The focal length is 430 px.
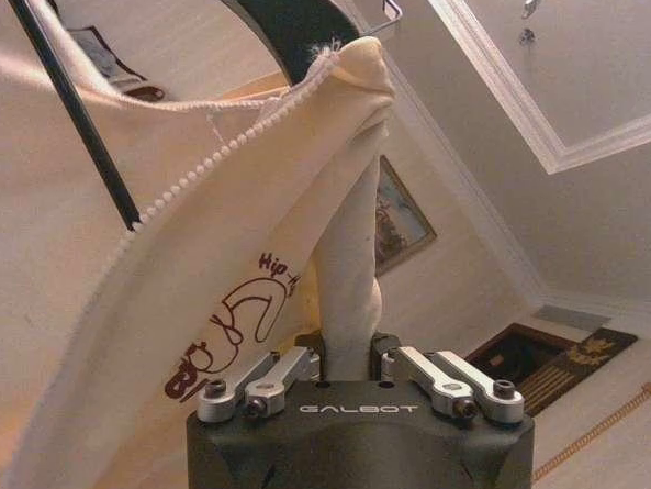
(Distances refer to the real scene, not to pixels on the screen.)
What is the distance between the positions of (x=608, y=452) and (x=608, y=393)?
40.7 cm

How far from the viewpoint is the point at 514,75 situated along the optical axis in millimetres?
2561

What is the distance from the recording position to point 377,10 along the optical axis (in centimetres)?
318.1

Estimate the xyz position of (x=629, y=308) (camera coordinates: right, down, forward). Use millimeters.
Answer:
(1926, 404, 2707)

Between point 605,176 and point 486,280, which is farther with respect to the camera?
point 486,280

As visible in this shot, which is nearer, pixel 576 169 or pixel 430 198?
pixel 576 169

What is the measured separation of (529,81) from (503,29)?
335 mm

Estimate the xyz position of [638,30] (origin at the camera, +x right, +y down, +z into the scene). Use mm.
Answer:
(1282, -878, 1754)

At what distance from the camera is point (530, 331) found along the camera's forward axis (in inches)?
129.16

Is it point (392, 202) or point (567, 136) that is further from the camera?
point (392, 202)

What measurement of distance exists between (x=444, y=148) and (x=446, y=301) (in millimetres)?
1288

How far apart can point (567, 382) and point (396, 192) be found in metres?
1.86

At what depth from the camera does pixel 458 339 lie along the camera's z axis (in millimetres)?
3609

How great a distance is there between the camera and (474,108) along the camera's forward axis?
2945 mm

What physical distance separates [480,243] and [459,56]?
5.120ft

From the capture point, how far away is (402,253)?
3.59m

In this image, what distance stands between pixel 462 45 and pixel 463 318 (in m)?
2.11

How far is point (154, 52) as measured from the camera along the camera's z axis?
3535mm

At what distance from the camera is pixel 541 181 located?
278.0 cm

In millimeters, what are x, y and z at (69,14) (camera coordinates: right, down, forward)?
(-2110, -1896, 3498)

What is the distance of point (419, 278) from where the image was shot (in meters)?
3.60
